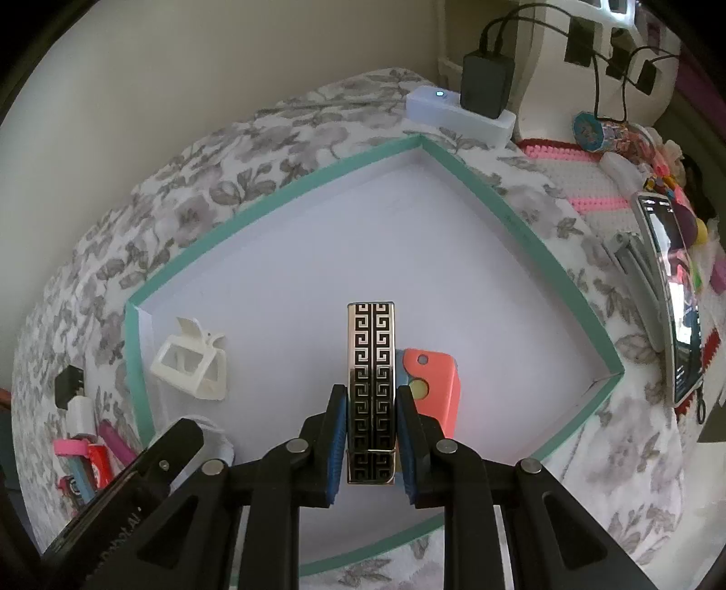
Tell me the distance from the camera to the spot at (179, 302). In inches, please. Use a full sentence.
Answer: In camera coordinates, the spot at (179, 302) has a depth of 7.8 inches.
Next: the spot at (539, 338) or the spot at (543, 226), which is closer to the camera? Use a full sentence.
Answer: Between the spot at (539, 338) and the spot at (543, 226), the one that comes first in depth is the spot at (539, 338).
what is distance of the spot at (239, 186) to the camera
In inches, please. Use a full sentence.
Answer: Along the camera's viewing axis, the spot at (239, 186) is 9.3 inches out.
